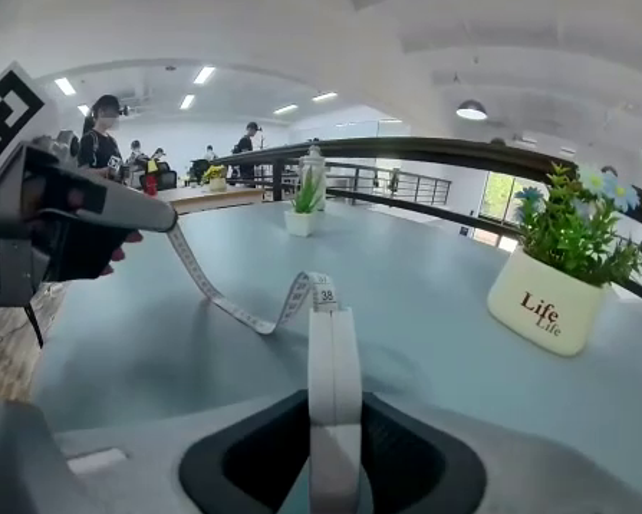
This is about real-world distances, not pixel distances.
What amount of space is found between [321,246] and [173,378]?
0.949 feet

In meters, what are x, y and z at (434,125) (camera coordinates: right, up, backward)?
(2.453, 3.014, -4.249)

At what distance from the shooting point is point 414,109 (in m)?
3.807

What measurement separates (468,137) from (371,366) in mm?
6469

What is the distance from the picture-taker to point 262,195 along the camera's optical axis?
1305 millimetres

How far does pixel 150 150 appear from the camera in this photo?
4.133 m

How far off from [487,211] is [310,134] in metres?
4.939

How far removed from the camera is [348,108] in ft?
15.140

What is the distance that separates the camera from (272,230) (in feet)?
1.506

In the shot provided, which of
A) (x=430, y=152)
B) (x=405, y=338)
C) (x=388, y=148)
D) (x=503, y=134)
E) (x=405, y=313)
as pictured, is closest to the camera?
(x=405, y=338)

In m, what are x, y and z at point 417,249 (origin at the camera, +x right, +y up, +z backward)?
(0.178, 0.018, -0.385)

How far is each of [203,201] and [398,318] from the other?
1200 mm

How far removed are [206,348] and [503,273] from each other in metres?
0.310

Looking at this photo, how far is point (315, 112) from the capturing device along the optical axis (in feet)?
16.452

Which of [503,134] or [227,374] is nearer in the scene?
[227,374]

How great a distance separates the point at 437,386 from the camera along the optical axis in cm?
12.1

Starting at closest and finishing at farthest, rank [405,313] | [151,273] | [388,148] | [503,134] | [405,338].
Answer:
[405,338]
[405,313]
[151,273]
[388,148]
[503,134]

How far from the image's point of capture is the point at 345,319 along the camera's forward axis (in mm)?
103

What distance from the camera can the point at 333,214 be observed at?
2.067 feet

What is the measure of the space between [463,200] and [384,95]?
347.8cm

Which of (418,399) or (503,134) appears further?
(503,134)

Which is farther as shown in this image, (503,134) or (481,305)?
(503,134)

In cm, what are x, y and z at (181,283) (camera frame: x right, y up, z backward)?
(-17.2, -2.9, -24.6)
